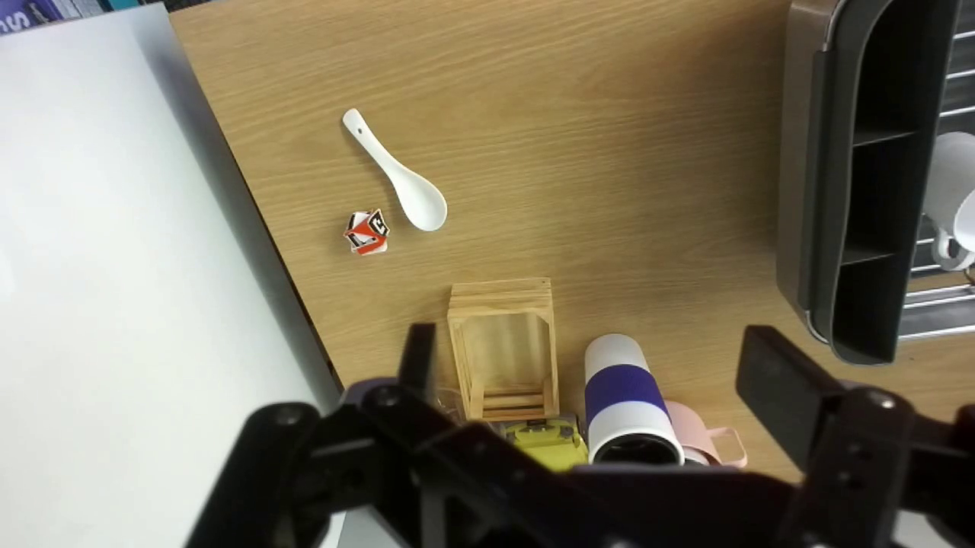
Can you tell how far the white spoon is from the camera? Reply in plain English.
0.547 m.
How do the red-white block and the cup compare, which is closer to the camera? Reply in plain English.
the cup
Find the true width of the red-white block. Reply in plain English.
Best guess: 0.045 m.
